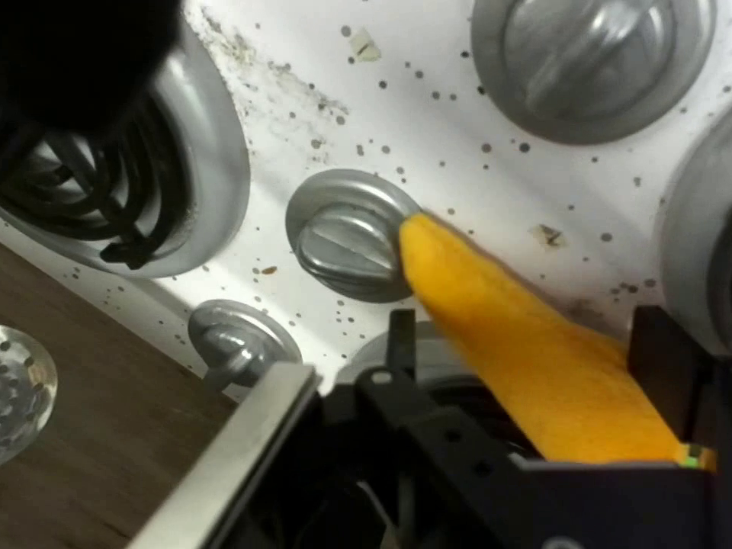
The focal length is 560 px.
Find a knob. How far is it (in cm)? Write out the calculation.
Pixel: (589, 63)
Edge pixels: (478, 71), (698, 71)
Size in the image = 698 − 478 = 220 px
Actual size ≈ 5.1 cm
Distance = focal length × actual size ÷ size in the image = 560 × 5.1 ÷ 220 = 13.0 cm
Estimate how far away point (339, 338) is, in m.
0.23
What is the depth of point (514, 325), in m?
0.16
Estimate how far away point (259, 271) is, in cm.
22.1
